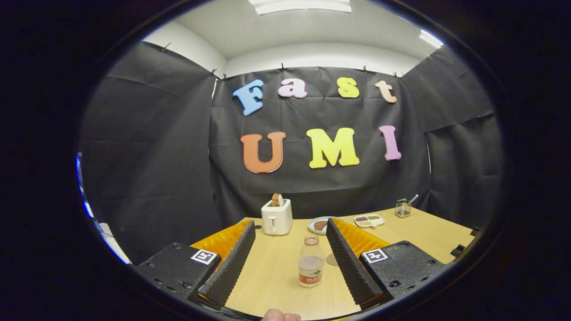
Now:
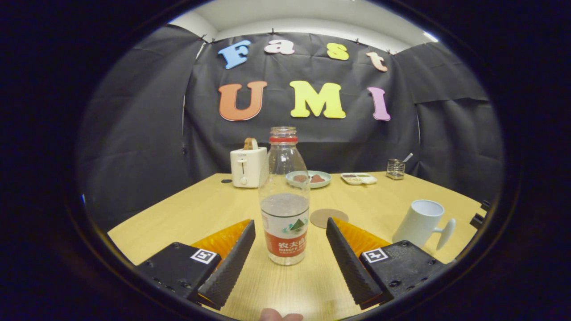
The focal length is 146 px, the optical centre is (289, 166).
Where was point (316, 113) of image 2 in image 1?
[333, 162]
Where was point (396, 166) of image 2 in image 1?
[403, 205]
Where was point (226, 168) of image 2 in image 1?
[254, 213]
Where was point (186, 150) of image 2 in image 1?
[215, 195]
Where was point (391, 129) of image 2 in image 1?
[403, 165]
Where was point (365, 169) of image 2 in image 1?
[376, 208]
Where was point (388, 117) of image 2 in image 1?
[399, 156]
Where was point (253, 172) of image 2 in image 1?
[281, 224]
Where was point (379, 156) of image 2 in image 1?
[391, 193]
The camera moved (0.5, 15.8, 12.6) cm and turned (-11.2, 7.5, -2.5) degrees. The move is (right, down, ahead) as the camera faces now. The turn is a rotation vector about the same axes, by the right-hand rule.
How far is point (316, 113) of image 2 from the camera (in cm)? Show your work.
Same point in image 1: (333, 162)
Lens distortion: too large to triangulate
Depth by eye: about 81.3 cm
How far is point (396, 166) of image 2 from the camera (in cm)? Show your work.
Same point in image 1: (403, 205)
Lens distortion: too large to triangulate
Depth by eye: about 62.1 cm
